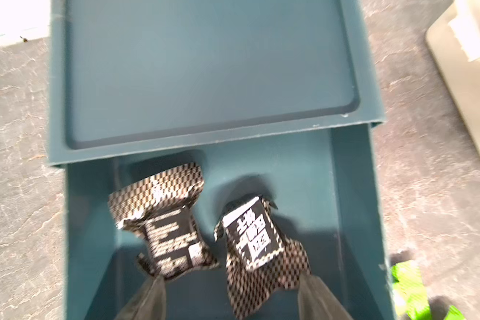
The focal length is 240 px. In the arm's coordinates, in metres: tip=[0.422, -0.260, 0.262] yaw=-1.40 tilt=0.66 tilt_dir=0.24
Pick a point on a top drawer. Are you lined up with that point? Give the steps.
Top drawer: at (210, 44)
Spot straight below the gripper: (233, 254)
Error right in the image ≈ -0.011 m
Error up in the image ≈ 0.120 m
Image right, in the arm's axes = (cos(yaw), sin(yaw)) = (cos(-1.40), sin(-1.40)) = (0.170, -0.985)
Image up, in the arm's axes = (-sin(yaw), cos(yaw)) = (0.985, 0.170)
Move = error right × image right + error up × image up = -0.011 × (0.170, -0.985) + 0.120 × (0.985, 0.170) = (0.116, 0.031) m
Goal = tip + move = (0.422, -0.260) + (0.116, 0.031) = (0.538, -0.229) m
Distance to move = √(0.116² + 0.031²) = 0.120 m
Lined up (within 0.02 m)? 0.120 ≥ 0.02, so no
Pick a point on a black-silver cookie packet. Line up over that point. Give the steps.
Black-silver cookie packet: at (149, 207)
Spot straight below the gripper: (233, 254)
Error right in the image ≈ -0.062 m
Error up in the image ≈ 0.032 m
Image right, in the arm's axes = (cos(yaw), sin(yaw)) = (cos(-1.40), sin(-1.40)) = (0.170, -0.985)
Image up, in the arm's axes = (-sin(yaw), cos(yaw)) = (0.985, 0.170)
Move = error right × image right + error up × image up = -0.062 × (0.170, -0.985) + 0.032 × (0.985, 0.170) = (0.021, 0.067) m
Goal = tip + move = (0.422, -0.260) + (0.021, 0.067) = (0.443, -0.193) m
Distance to move = √(0.021² + 0.067²) = 0.070 m
Lined up to begin with (within 0.02 m)? 0.070 ≥ 0.02, so no
